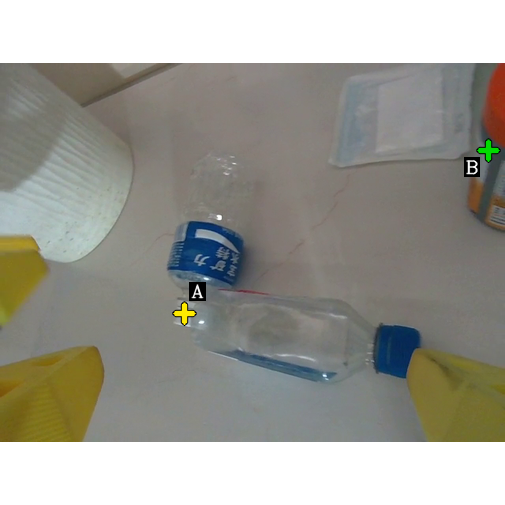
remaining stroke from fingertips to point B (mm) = 87
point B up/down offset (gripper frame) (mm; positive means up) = 50
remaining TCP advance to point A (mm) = 143
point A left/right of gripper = left
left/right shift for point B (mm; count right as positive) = 113
